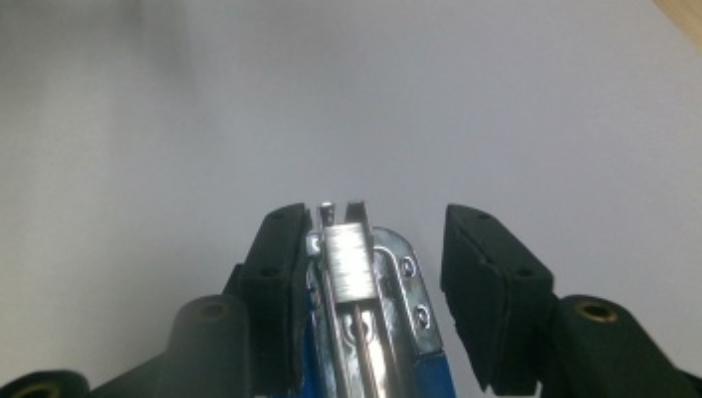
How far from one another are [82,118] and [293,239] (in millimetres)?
160

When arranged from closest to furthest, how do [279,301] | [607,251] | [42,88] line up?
[279,301]
[607,251]
[42,88]

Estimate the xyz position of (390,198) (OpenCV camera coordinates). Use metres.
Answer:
(0.017, 0.000, 0.182)

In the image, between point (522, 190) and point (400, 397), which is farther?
point (522, 190)

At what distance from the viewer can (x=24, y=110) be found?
0.19 metres

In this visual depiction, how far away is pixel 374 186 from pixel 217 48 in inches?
4.59

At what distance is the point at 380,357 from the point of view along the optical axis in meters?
0.12

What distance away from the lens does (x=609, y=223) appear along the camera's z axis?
183 mm

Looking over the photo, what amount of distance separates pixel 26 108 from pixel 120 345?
0.421 feet

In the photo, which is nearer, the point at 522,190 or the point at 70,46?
the point at 522,190

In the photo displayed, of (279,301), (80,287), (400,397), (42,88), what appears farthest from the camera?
(42,88)

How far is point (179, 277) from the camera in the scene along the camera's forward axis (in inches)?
6.12

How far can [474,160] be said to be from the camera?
19.7 centimetres

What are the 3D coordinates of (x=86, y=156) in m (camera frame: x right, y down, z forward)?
(-0.114, -0.018, 0.183)

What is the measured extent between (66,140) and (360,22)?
0.16 meters

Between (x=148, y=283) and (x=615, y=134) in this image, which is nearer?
(x=148, y=283)

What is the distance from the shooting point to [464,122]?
0.21 metres

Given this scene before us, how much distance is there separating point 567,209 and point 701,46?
194 millimetres

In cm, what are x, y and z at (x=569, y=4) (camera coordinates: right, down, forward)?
(13.4, -11.9, 27.1)

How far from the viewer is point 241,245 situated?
0.539ft

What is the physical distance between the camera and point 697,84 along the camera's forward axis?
0.24 meters

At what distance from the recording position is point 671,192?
0.19 m

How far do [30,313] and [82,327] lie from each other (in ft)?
0.06
